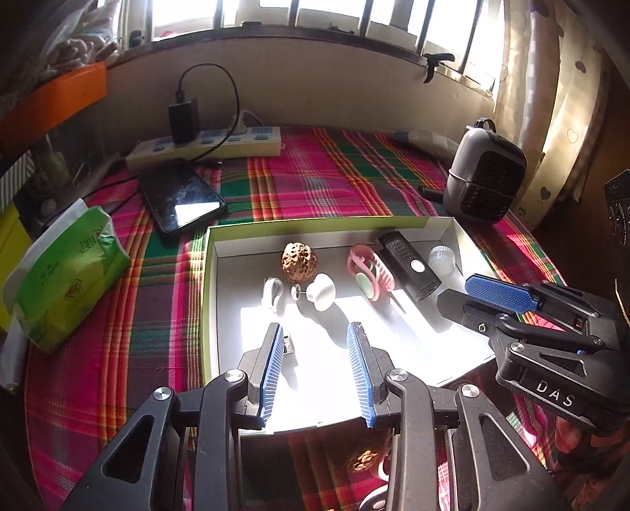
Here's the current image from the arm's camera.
Q1. If I poke the left side of the walnut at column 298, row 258, as seen in the image, does it move closer to the phone?
[a] no
[b] yes
A1. [a]

Q2. If a tracker's offset is estimated x minus true x (rightward positive), and it put the estimate on the phone when the truth was the pink clip, is the offset negative or positive?
[a] negative
[b] positive
A2. [a]

